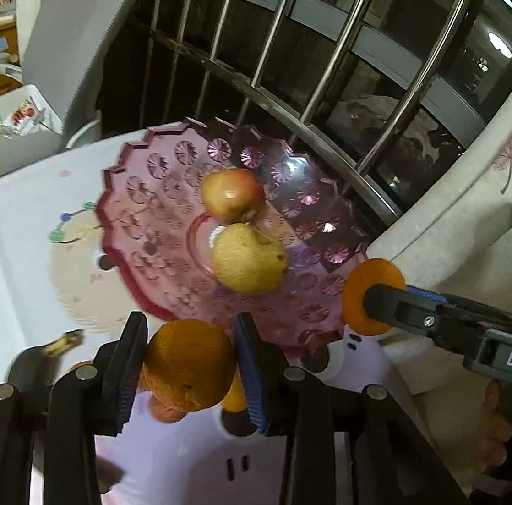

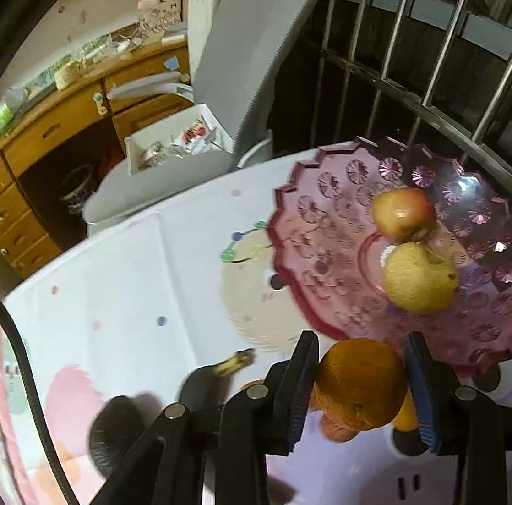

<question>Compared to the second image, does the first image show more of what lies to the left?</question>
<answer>no</answer>
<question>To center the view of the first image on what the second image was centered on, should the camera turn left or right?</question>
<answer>left</answer>
